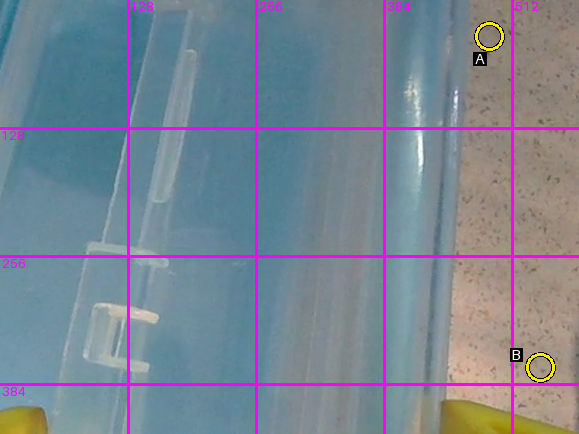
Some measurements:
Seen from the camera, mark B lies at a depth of thirty-five centimetres.
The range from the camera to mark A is forty centimetres.
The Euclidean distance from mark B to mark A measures twenty-two centimetres.
